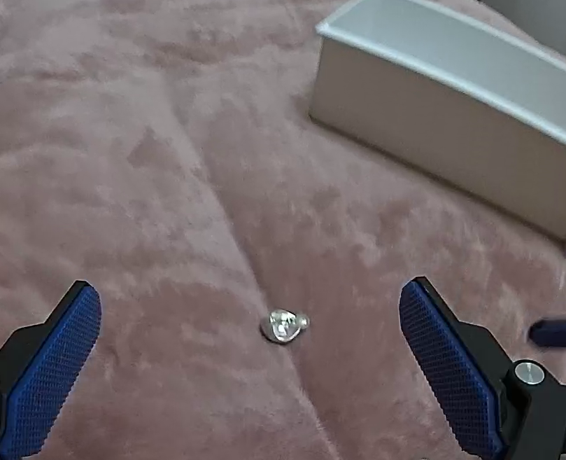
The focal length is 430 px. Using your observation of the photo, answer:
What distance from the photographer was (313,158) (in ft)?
1.134

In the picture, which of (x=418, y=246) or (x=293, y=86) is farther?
(x=293, y=86)

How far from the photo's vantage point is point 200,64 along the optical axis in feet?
1.347

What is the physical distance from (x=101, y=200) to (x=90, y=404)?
0.429ft

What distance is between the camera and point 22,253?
0.213 meters

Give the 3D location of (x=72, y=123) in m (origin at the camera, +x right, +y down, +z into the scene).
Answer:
(-0.161, -0.079, 0.294)

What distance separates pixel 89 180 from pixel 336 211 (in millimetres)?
173

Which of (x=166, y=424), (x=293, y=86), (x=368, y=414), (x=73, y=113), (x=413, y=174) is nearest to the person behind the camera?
(x=166, y=424)

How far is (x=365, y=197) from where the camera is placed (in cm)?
32.7

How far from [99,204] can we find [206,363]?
12.0 cm

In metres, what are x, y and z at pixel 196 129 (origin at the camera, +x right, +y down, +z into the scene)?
(-0.071, -0.082, 0.343)

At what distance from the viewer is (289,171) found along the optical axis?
0.329 m

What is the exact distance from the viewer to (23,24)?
395 mm

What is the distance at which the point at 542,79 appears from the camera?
39.2 centimetres

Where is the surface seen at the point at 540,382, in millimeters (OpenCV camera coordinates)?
(53, 33, 73)

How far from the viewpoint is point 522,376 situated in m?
0.075

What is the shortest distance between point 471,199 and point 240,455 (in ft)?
0.941

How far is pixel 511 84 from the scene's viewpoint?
1.360 ft

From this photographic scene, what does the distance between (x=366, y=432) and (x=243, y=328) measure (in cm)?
9.0

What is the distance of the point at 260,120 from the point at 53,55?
0.709ft

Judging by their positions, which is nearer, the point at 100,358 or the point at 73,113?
the point at 100,358

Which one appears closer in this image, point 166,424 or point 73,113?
point 166,424

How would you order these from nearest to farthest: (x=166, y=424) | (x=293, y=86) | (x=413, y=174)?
1. (x=166, y=424)
2. (x=413, y=174)
3. (x=293, y=86)
